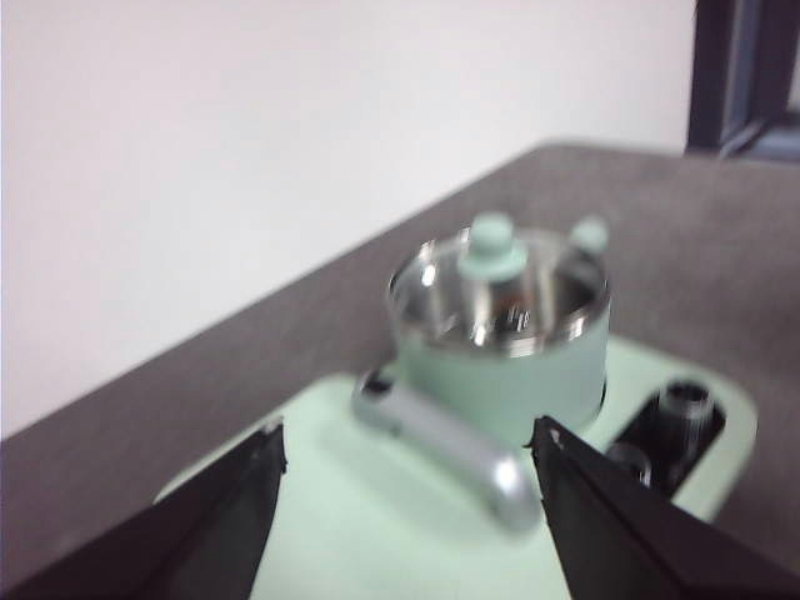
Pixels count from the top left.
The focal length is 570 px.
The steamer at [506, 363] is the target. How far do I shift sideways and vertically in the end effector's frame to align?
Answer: Right: 2.3 inches, down: 3.4 inches
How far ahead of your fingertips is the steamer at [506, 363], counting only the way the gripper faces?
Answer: 8.1 inches
